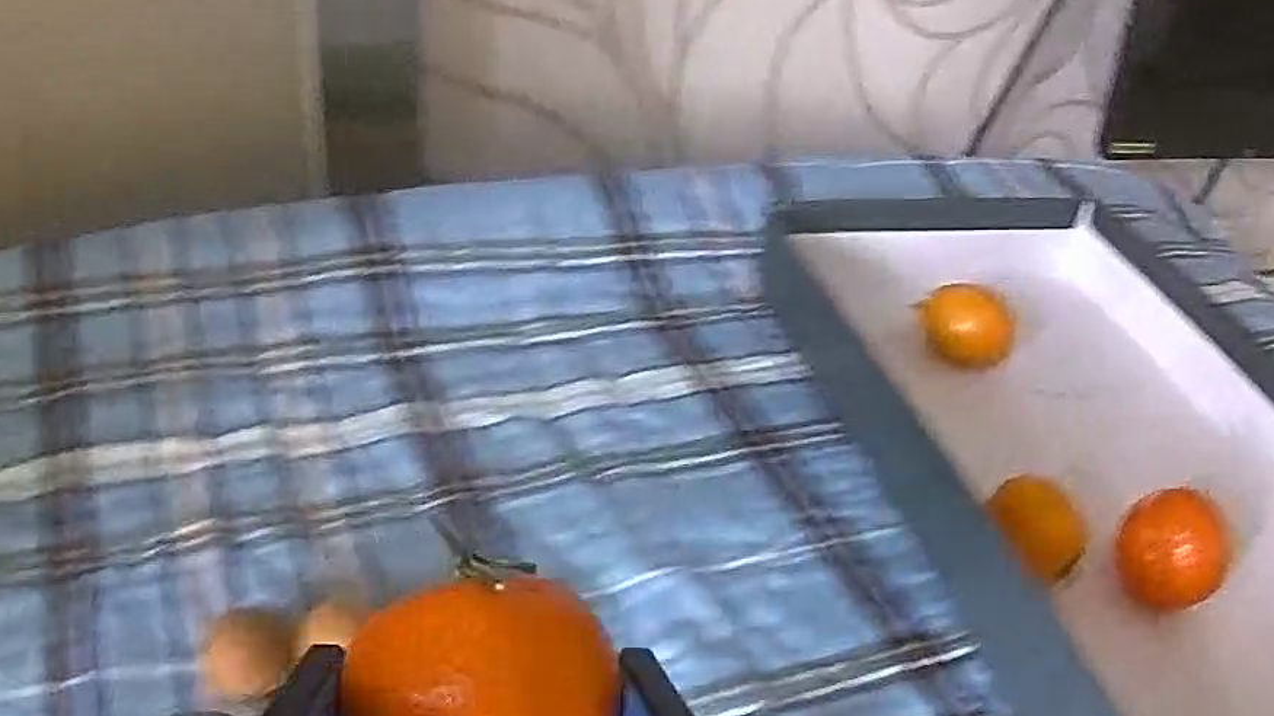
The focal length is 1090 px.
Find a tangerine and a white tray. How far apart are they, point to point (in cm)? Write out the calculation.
Tangerine: at (481, 691), depth ≈ 12.8 cm
White tray: at (1111, 396), depth ≈ 38.5 cm
Difference in the image plane ≈ 25.5 cm
Depth difference = 38.5 - 12.8 = 25.7 cm
Straight-line distance = √(difference in the image plane² + depth difference²) = √(25.5² + 25.7²) = 36.2 cm
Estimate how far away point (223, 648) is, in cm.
27.4
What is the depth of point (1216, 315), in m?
0.366
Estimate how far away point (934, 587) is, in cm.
31.2
